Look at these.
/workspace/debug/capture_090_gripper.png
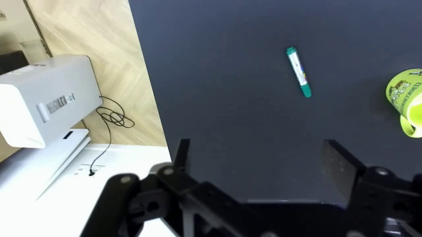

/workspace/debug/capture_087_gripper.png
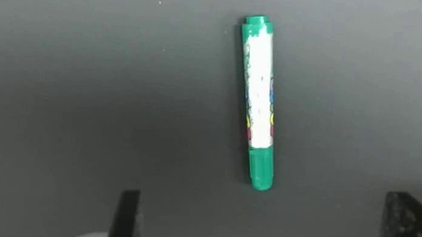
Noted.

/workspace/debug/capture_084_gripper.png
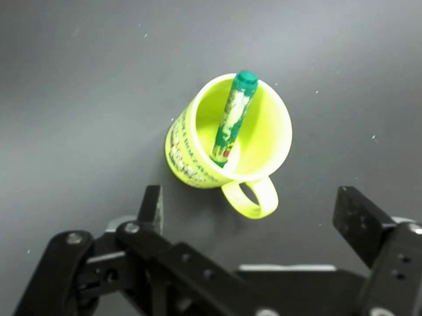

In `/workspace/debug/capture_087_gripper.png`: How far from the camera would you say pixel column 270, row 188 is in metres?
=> 0.33
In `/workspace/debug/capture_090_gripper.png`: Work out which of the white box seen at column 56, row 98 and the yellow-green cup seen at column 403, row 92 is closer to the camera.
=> yellow-green cup
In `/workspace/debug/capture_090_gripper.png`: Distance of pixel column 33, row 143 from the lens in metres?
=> 1.29
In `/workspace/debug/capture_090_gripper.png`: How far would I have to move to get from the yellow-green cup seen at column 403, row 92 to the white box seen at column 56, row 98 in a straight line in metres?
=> 1.50
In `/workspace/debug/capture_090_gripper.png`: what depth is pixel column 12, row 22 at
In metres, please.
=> 1.51
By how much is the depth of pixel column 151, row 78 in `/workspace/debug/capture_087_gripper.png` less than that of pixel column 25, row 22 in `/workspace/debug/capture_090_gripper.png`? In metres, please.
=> 1.19
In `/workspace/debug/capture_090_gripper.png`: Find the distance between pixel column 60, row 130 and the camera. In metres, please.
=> 1.36
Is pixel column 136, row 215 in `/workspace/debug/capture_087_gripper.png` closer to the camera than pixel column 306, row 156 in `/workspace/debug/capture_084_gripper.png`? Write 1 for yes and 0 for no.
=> 1
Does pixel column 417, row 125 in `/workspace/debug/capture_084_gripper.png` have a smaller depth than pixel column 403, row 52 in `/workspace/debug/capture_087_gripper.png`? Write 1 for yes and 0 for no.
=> 0
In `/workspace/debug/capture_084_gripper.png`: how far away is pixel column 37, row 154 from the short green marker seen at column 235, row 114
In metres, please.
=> 0.18
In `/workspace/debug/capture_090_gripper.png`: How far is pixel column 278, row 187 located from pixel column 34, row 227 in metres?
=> 1.31
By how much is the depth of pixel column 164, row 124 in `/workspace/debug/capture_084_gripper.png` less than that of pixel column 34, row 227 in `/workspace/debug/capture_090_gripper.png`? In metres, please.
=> 0.94
